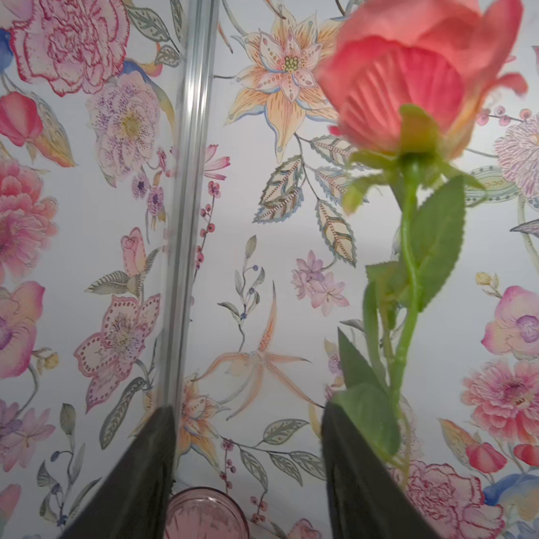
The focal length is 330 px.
Ignoring sideways offset, the ribbed pink vase @ (x=204, y=515) is ahead of the fingertips along the tool axis by 12.9 cm.
In the photo, the ribbed pink vase @ (x=204, y=515) is found to the left of the gripper.
